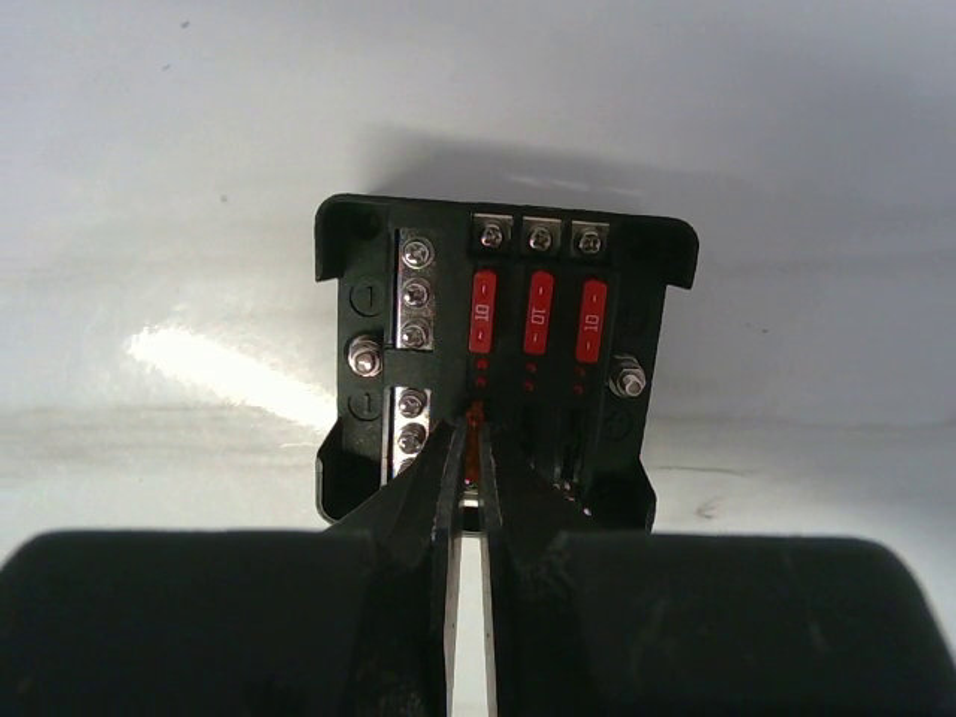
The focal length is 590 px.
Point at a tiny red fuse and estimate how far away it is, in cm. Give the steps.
Location: (595, 290)
Endpoints: (587, 361), (596, 279)
Size in pixels = √((596 - 587)² + (361 - 279)²) = 82 px
Real size ≈ 2.0 cm
Depth = focal length × real size / size in pixels = 590 × 2.0 / 82 = 14.4 cm
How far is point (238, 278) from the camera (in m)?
0.170
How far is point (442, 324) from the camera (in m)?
0.147
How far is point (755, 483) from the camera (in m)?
0.183
